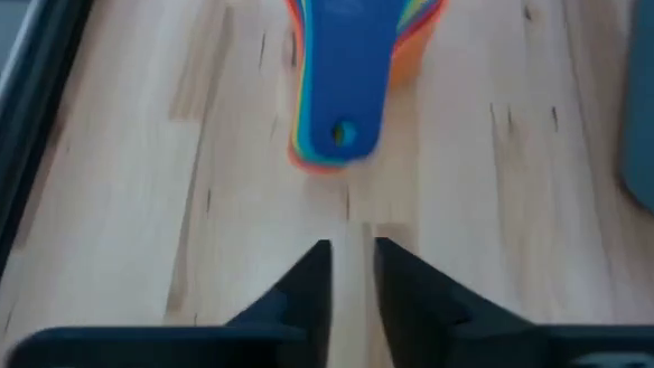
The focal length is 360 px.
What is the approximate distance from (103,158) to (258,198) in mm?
99

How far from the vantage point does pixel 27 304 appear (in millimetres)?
186

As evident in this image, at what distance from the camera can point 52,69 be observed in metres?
0.22

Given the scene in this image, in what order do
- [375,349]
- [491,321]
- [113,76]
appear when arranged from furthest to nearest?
[113,76], [375,349], [491,321]

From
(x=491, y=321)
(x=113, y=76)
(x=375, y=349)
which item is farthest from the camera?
(x=113, y=76)

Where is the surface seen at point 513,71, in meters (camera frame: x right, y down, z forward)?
(0.118, -0.072, 0.232)

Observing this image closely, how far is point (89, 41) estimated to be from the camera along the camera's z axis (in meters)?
0.24

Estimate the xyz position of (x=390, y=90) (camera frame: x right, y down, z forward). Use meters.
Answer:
(0.039, -0.059, 0.229)

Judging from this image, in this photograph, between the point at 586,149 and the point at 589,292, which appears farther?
the point at 586,149

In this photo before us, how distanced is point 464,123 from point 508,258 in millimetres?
82

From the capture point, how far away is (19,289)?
0.19 meters

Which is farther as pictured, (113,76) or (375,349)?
(113,76)

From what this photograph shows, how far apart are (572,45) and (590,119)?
0.179 ft

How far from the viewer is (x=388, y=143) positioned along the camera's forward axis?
0.21 metres

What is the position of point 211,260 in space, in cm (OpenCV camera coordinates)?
(-6.3, 4.1, 19.3)

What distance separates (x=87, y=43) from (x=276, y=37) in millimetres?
130

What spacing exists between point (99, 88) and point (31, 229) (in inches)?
3.76

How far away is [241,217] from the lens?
0.20 meters

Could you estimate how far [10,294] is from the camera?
0.19 m

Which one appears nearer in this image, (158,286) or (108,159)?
(158,286)

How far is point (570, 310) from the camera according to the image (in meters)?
0.18

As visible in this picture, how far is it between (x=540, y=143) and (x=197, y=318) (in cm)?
21.5

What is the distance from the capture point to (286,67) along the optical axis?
235 millimetres
